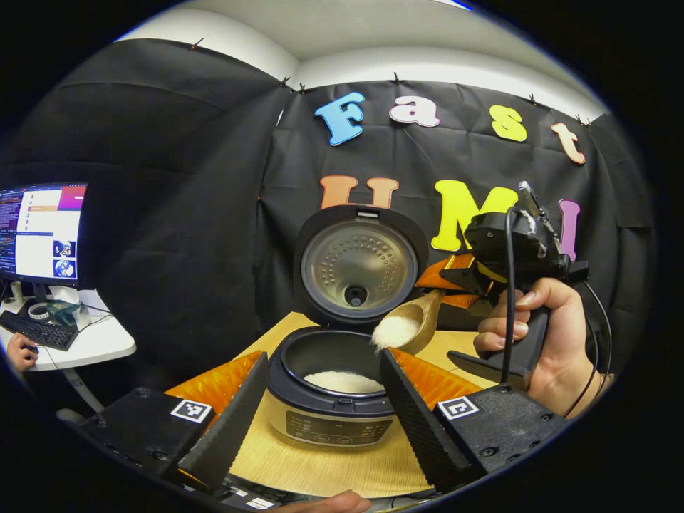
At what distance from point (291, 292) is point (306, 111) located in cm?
103.2

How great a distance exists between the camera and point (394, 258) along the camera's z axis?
14.00 inches

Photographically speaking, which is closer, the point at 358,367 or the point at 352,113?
the point at 358,367

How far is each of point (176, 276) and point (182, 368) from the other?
0.47 m

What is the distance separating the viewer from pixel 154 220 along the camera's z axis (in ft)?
1.97

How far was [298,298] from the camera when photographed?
0.39 metres

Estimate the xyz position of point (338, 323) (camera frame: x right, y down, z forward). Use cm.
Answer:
(-0.6, 13.7, 39.0)

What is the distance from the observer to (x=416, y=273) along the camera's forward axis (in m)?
0.35

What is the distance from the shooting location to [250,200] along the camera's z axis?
0.91 meters

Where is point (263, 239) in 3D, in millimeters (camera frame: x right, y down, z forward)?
(-336, -83, 934)

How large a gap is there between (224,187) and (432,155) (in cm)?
85.4

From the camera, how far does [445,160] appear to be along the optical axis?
74.6cm

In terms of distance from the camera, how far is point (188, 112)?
557 mm

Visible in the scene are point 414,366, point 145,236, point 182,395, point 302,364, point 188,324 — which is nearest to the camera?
point 182,395

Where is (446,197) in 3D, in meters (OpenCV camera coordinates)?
(0.389, -0.246, 0.751)

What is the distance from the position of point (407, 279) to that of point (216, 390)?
1.093 feet

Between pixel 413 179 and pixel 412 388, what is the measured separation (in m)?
0.85

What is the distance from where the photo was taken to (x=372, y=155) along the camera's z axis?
33.61 inches

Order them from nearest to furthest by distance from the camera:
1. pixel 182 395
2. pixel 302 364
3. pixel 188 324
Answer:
pixel 182 395, pixel 302 364, pixel 188 324

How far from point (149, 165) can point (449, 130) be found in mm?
1178

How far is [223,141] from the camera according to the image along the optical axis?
0.75 m

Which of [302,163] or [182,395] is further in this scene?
[302,163]

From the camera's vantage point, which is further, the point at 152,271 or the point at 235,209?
the point at 235,209
